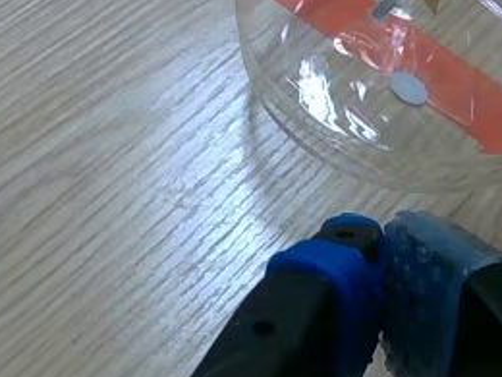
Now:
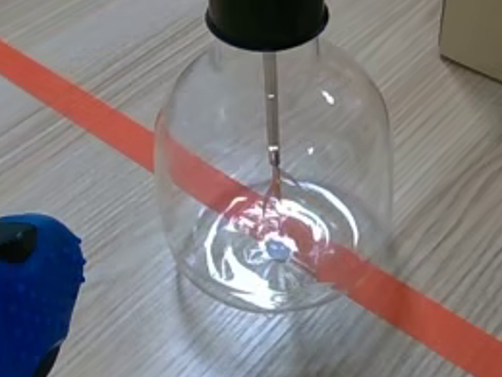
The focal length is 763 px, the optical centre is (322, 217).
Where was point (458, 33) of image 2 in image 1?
out of view
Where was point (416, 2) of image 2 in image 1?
out of view
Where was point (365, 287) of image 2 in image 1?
out of view
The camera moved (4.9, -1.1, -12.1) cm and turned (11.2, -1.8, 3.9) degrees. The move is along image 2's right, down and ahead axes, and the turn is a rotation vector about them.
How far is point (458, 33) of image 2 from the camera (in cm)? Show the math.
Match in image 1: out of view, so can't triangulate
Depth by eye ≈ 40.2 cm
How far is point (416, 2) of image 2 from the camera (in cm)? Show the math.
Match in image 1: out of view, so can't triangulate
Depth by eye ≈ 45.8 cm
